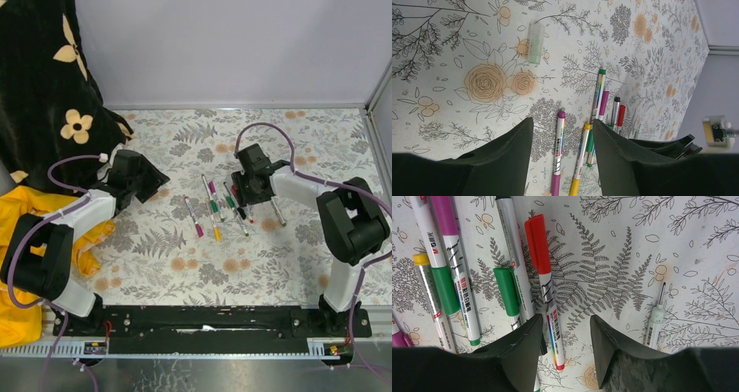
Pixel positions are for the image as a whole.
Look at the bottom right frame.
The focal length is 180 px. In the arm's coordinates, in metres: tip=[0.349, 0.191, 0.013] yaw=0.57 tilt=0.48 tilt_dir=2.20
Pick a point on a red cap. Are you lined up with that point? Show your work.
Red cap: at (537, 243)
Going straight down, the gripper lands at: (566, 312)
Error right in the image ≈ -0.019 m
Error up in the image ≈ 0.061 m
Image right, in the arm's axes = (cos(yaw), sin(yaw)) = (cos(0.57), sin(0.57)) = (0.842, 0.540)
Image up, in the arm's axes = (-sin(yaw), cos(yaw)) = (-0.540, 0.842)
Move = error right × image right + error up × image up = -0.019 × (0.842, 0.540) + 0.061 × (-0.540, 0.842) = (-0.049, 0.041) m
Goal = tip + move = (0.349, 0.191) + (-0.049, 0.041) = (0.300, 0.232) m
Length of the move = √((-0.049)² + 0.041²) = 0.064 m
Lined up (within 0.02 m)? 0.064 ≥ 0.02, so no
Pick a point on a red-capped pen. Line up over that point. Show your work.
Red-capped pen: at (549, 306)
Going straight down, the gripper lands at: (566, 312)
Error right in the image ≈ -0.014 m
Error up in the image ≈ 0.010 m
Image right, in the arm's axes = (cos(yaw), sin(yaw)) = (cos(0.57), sin(0.57)) = (0.842, 0.540)
Image up, in the arm's axes = (-sin(yaw), cos(yaw)) = (-0.540, 0.842)
Move = error right × image right + error up × image up = -0.014 × (0.842, 0.540) + 0.010 × (-0.540, 0.842) = (-0.017, 0.001) m
Goal = tip + move = (0.349, 0.191) + (-0.017, 0.001) = (0.332, 0.192) m
Length of the move = √((-0.017)² + 0.001²) = 0.017 m
Already lined up (within 0.02 m)? 0.017 < 0.02, so yes
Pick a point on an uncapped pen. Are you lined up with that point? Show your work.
Uncapped pen: at (654, 327)
Going straight down, the gripper lands at: (566, 312)
Error right in the image ≈ 0.076 m
Error up in the image ≈ -0.009 m
Image right, in the arm's axes = (cos(yaw), sin(yaw)) = (cos(0.57), sin(0.57)) = (0.842, 0.540)
Image up, in the arm's axes = (-sin(yaw), cos(yaw)) = (-0.540, 0.842)
Move = error right × image right + error up × image up = 0.076 × (0.842, 0.540) + (-0.009) × (-0.540, 0.842) = (0.069, 0.033) m
Goal = tip + move = (0.349, 0.191) + (0.069, 0.033) = (0.418, 0.224) m
Length of the move = √(0.069² + 0.033²) = 0.076 m
Lined up (within 0.02 m)? 0.076 ≥ 0.02, so no
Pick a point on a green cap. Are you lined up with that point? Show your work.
Green cap: at (507, 290)
Going straight down, the gripper lands at: (566, 312)
Error right in the image ≈ -0.046 m
Error up in the image ≈ 0.025 m
Image right, in the arm's axes = (cos(yaw), sin(yaw)) = (cos(0.57), sin(0.57)) = (0.842, 0.540)
Image up, in the arm's axes = (-sin(yaw), cos(yaw)) = (-0.540, 0.842)
Move = error right × image right + error up × image up = -0.046 × (0.842, 0.540) + 0.025 × (-0.540, 0.842) = (-0.052, -0.004) m
Goal = tip + move = (0.349, 0.191) + (-0.052, -0.004) = (0.297, 0.187) m
Length of the move = √((-0.052)² + (-0.004)²) = 0.052 m
Lined up (within 0.02 m)? 0.052 ≥ 0.02, so no
